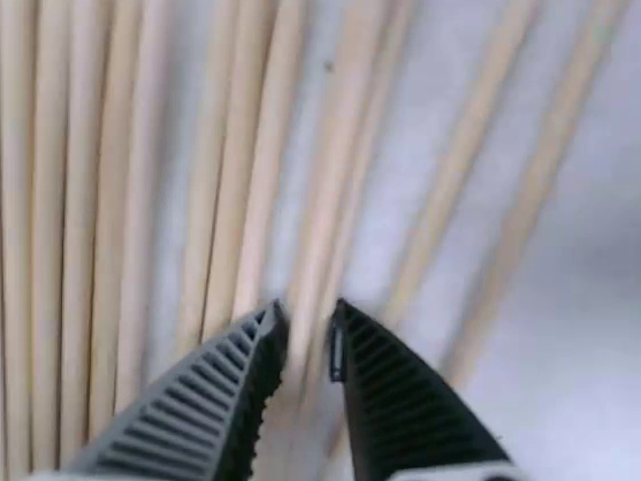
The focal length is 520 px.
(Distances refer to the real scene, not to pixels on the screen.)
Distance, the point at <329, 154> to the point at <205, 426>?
5.9cm
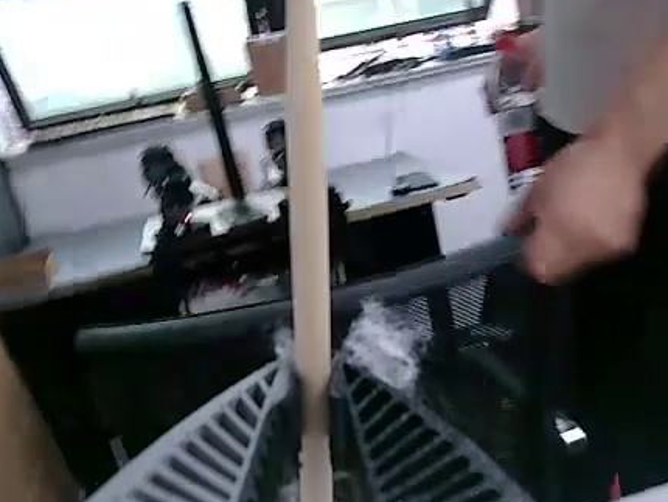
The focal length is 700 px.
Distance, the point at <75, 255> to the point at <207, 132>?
54.9cm
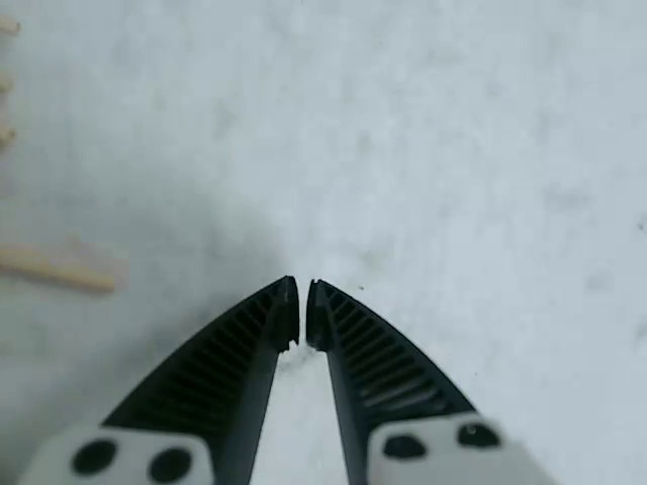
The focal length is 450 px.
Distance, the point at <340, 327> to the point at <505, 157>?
11.5cm
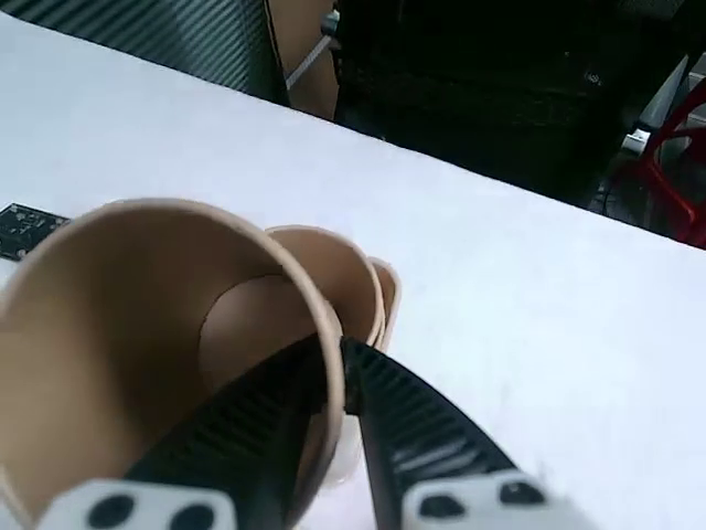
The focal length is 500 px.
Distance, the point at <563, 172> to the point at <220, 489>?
76.4cm
